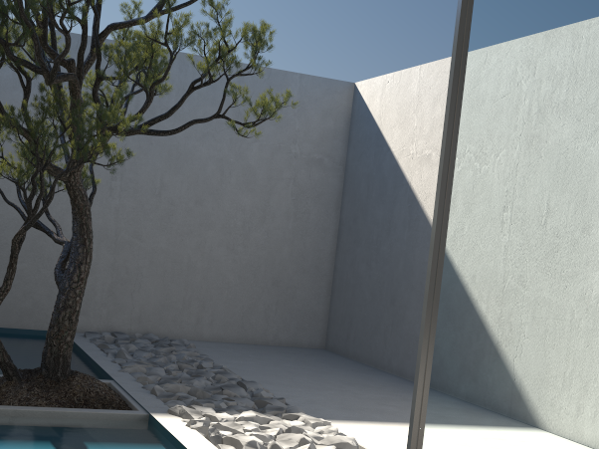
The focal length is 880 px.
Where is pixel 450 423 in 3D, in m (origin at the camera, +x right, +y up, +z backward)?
(0.47, -0.62, -2.77)

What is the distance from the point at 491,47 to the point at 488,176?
397 mm

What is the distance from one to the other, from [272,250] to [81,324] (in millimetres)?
2037

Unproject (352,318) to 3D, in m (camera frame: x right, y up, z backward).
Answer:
(0.51, -0.91, -8.63)

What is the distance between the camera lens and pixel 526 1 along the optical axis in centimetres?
284

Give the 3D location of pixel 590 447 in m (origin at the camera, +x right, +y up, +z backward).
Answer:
(0.96, -0.74, -2.99)

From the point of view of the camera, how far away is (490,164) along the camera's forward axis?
2.80 m

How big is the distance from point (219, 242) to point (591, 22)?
5988 mm

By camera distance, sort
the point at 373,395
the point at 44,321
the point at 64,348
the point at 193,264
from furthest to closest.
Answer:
the point at 193,264 → the point at 44,321 → the point at 373,395 → the point at 64,348

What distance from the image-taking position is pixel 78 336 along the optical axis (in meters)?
7.85

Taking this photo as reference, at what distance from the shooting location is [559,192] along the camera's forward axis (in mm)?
2912

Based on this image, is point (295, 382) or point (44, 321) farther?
point (44, 321)

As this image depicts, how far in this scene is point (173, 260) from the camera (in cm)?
843

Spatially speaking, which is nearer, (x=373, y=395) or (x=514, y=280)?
(x=514, y=280)

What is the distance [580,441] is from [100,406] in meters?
2.94

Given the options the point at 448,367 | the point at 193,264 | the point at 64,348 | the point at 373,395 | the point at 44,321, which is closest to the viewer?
the point at 448,367

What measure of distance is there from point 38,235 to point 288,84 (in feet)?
9.47

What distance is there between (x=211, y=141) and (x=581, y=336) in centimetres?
599

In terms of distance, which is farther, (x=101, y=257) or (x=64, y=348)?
(x=101, y=257)

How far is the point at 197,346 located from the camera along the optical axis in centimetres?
808

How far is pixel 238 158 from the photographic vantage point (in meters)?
8.67

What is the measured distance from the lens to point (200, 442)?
14.6ft

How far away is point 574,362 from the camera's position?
2.96 meters
